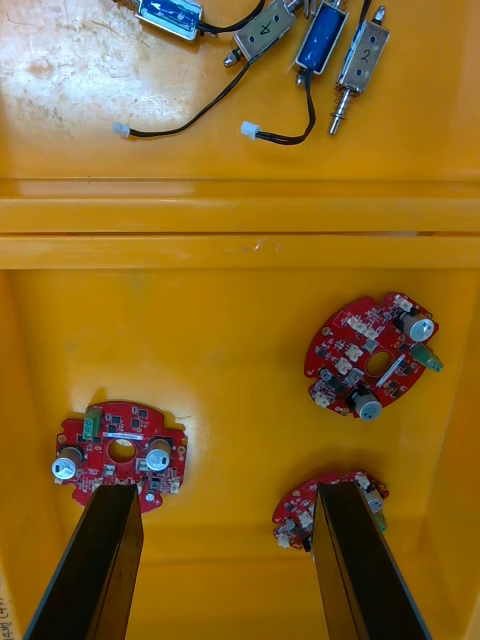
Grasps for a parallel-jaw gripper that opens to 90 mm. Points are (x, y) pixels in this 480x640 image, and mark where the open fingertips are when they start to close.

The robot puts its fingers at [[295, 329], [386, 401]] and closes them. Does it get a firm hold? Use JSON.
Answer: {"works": true}

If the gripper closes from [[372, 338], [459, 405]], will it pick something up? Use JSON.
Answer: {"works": false, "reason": "finger_hits_object"}

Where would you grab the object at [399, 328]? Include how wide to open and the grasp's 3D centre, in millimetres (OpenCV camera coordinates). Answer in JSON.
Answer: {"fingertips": [[342, 292], [431, 372]], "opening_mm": 90, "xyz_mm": [104, 16, 257]}

